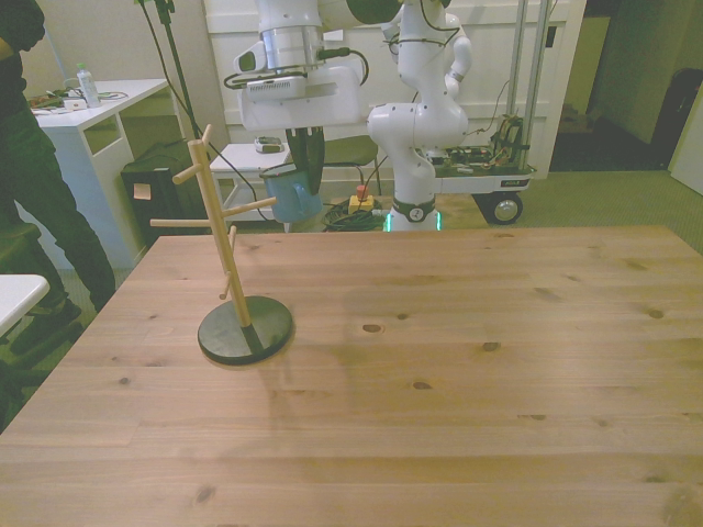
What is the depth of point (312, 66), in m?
0.573
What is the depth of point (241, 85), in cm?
61.9
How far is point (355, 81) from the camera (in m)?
0.556
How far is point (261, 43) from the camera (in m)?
0.567
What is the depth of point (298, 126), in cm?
62.2
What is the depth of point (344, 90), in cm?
56.4
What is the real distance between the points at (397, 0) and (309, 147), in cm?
22.9
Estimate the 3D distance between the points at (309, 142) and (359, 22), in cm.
18.2
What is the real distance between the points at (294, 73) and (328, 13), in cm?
10.8
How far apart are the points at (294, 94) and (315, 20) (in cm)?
9.8
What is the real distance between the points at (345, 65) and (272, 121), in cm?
14.1
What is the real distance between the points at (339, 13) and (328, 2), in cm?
2.0
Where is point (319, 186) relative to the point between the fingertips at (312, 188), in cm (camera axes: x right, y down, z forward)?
1.0, -0.3, -0.2
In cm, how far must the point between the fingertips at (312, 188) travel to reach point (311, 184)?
1.5
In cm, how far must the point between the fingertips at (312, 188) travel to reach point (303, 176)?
2.5
